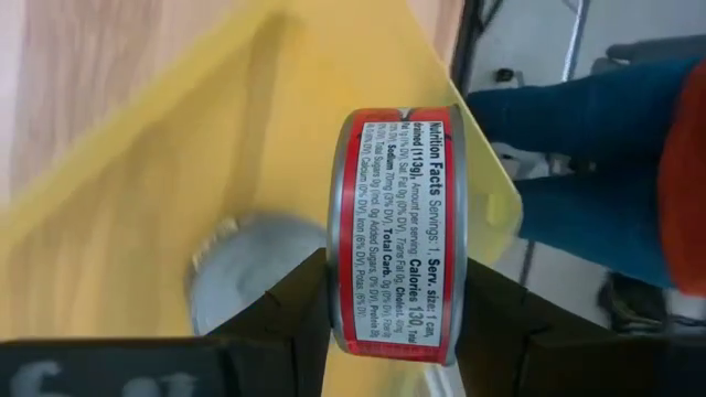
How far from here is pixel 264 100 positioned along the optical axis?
0.647 ft

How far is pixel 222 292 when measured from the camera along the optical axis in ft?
0.534

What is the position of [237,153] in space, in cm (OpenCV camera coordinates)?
(-6.4, -2.6, 19.4)

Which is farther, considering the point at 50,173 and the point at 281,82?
the point at 281,82

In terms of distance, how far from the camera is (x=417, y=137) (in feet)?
0.305

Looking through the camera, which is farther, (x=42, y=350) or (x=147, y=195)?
(x=147, y=195)

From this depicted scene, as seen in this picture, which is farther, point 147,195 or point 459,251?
point 147,195

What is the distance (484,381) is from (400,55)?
0.162 metres

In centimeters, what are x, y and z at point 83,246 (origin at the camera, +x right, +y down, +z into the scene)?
(-12.6, 2.0, 16.4)

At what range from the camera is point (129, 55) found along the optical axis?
0.164m

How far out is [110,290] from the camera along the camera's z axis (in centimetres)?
17.2

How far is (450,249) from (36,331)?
0.188 meters

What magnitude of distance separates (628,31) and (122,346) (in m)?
2.721

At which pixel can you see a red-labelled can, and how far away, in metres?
[399, 234], 0.085 metres

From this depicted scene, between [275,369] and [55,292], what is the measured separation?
169mm

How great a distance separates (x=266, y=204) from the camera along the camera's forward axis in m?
0.206

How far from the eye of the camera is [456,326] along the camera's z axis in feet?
0.279

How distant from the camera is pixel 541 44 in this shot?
5.440ft
